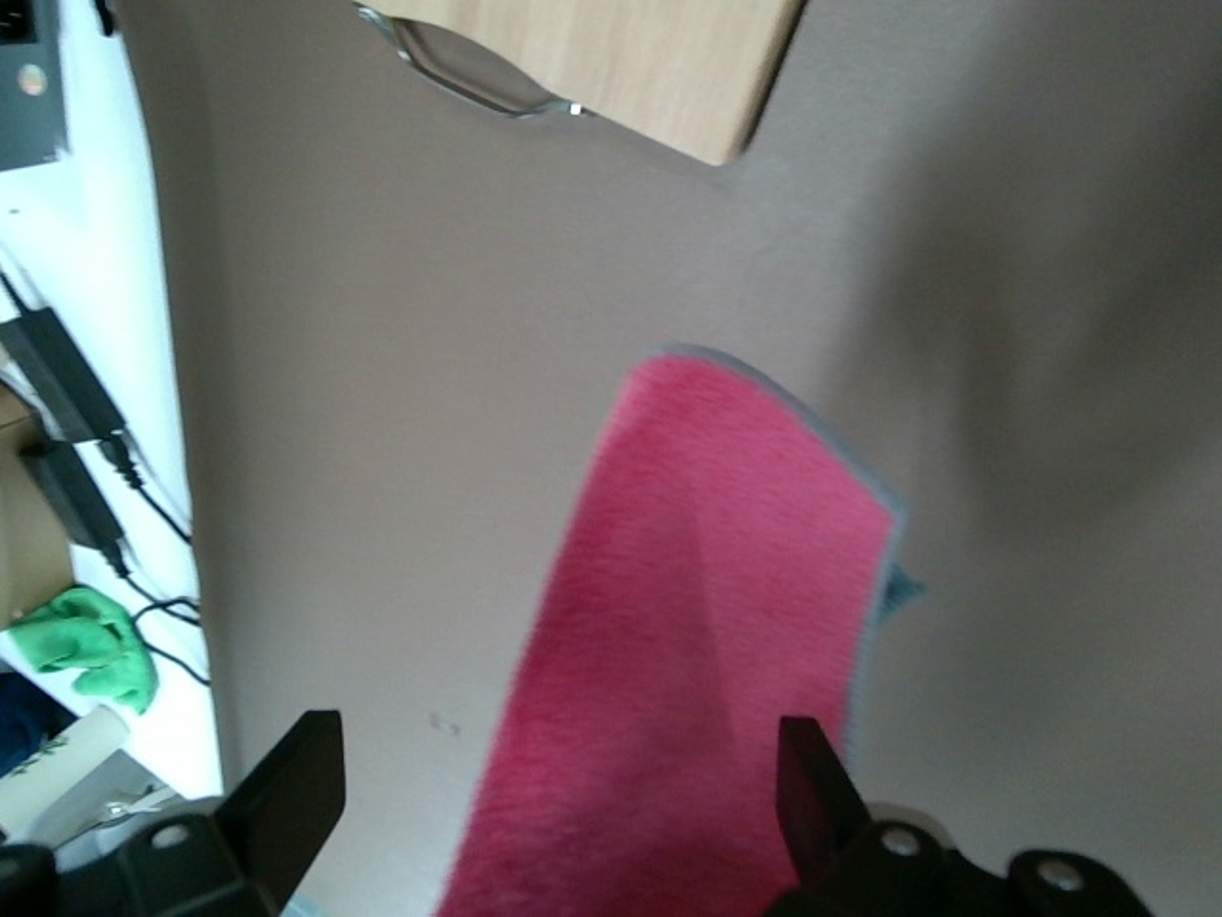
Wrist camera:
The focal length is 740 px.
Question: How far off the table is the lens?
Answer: 0.290 m

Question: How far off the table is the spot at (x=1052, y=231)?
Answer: 0.000 m

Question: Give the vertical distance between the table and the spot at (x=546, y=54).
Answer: 0.015 m

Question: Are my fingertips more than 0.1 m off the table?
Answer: Yes

